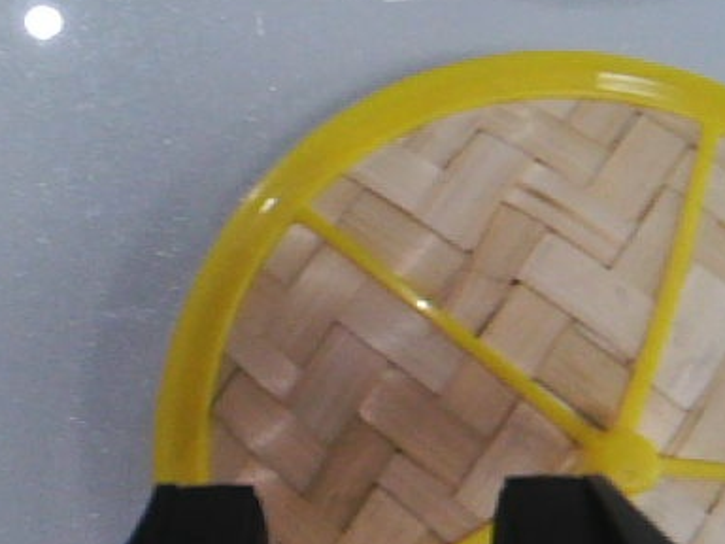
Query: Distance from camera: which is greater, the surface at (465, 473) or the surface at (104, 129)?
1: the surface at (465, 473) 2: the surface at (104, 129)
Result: 2
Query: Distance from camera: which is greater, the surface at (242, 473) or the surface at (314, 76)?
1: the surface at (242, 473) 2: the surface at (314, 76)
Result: 2
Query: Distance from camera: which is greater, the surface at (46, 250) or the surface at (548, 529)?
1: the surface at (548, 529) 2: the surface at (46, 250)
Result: 2
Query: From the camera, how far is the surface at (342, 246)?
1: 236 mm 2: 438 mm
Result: 1
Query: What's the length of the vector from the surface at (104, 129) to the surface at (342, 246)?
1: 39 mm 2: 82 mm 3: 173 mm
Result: 2
